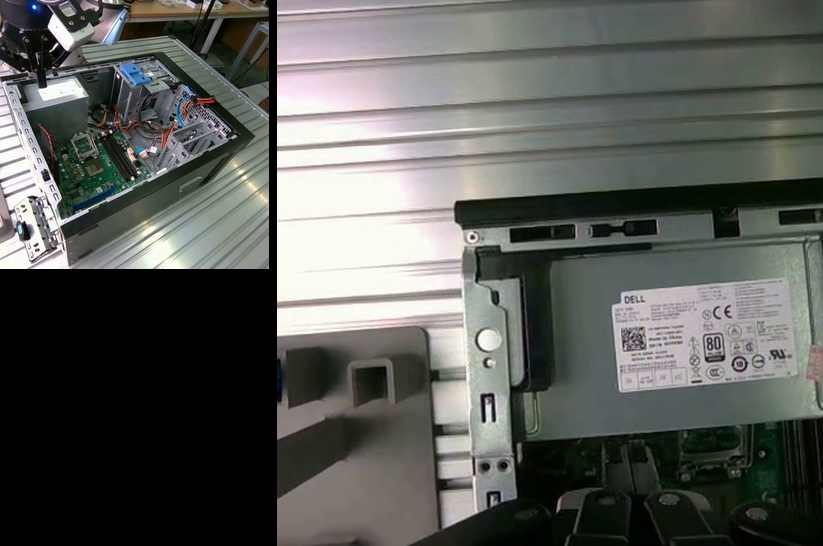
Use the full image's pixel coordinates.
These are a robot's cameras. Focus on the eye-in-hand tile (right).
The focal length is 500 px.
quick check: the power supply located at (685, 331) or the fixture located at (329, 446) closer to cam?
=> power supply
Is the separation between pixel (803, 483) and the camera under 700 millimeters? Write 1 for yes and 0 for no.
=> 1
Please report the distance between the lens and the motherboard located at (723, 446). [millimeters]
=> 335
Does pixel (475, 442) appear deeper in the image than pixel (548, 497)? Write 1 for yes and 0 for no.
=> 0
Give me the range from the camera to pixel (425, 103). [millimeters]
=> 391
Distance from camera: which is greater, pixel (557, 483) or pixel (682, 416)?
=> pixel (557, 483)
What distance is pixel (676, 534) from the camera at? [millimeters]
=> 93
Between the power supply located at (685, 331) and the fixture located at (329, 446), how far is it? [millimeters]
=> 268
